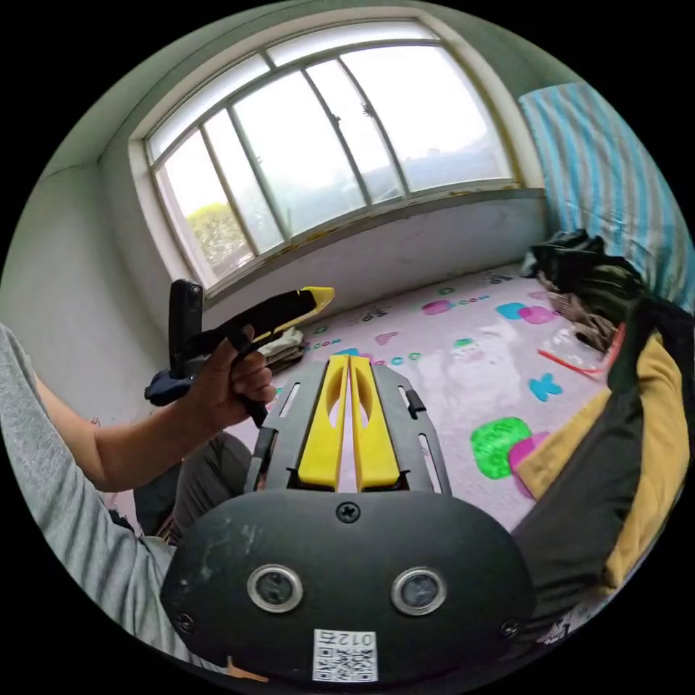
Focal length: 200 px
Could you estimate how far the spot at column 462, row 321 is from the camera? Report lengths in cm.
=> It's about 82.1cm away.
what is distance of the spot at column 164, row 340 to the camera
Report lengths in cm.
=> The depth is 177.1cm.
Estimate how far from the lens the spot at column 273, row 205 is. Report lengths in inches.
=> I'd say 49.2in.
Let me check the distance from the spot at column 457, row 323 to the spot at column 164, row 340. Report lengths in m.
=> Roughly 2.729m in a straight line.
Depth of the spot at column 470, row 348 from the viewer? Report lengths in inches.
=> I'd say 26.5in.
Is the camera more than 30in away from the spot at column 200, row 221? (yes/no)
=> yes
